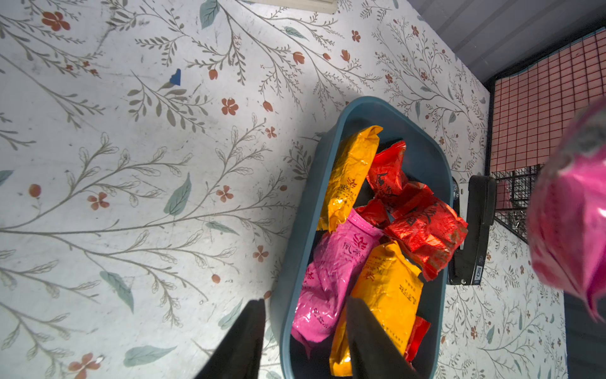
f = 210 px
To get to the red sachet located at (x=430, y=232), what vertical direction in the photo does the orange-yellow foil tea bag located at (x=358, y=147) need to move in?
down
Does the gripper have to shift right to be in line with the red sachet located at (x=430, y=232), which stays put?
yes
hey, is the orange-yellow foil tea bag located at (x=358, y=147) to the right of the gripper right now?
yes
